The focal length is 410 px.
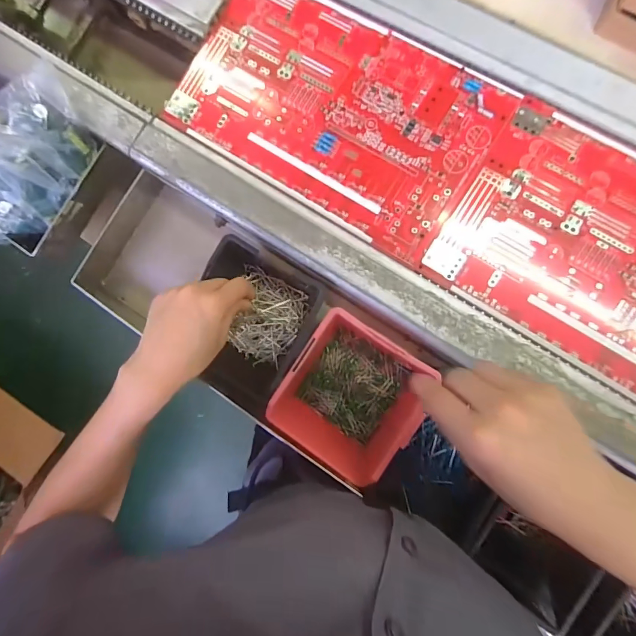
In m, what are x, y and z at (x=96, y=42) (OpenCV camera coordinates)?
(-0.312, -0.388, 0.527)

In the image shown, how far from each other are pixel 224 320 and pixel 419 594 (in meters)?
0.23

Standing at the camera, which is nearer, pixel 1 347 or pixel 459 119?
pixel 459 119

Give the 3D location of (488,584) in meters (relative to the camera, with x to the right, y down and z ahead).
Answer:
(0.113, 0.178, 0.302)

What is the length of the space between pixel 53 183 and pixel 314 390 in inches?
13.82

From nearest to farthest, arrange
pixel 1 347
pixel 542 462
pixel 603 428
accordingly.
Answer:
pixel 542 462 < pixel 603 428 < pixel 1 347

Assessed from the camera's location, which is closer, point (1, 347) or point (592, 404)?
point (592, 404)

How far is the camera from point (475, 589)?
0.29 metres

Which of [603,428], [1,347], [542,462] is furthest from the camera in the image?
[1,347]

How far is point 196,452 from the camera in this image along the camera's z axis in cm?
118.9

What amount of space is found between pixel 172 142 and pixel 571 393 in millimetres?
449

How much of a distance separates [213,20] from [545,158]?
37.0 centimetres

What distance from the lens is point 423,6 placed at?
0.38m

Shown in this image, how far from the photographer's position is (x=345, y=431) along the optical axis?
0.44m

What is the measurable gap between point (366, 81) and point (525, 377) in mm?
315

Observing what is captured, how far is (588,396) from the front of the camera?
374mm

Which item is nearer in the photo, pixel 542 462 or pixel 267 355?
pixel 542 462

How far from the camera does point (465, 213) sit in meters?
0.39

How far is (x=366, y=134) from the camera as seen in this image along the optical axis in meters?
0.40

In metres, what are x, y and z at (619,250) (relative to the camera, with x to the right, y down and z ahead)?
(0.271, -0.063, 0.379)

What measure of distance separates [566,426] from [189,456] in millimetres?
1110

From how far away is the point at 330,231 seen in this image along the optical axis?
393 millimetres

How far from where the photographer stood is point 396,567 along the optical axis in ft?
0.91
